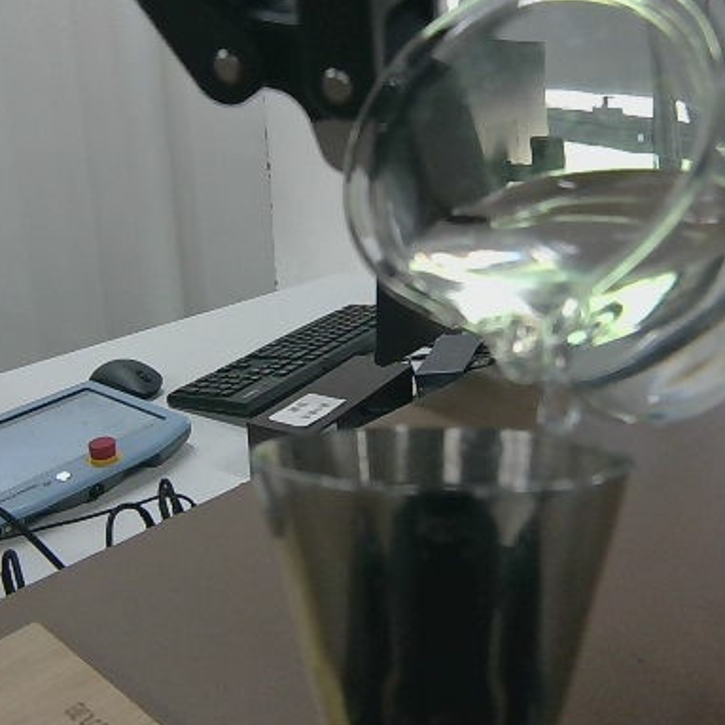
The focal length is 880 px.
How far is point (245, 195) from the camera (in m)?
2.437
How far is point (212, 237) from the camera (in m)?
2.555
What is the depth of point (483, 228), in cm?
13.9
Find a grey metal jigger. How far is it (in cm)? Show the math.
Location: (445, 593)
Opposite edges: (292, 584), (599, 584)
Apparent size = 599 − 292 = 307 px
Physical size ≈ 4.0 cm
Distance = focal length × physical size / apparent size = 880 × 4.0 / 307 = 11.5 cm
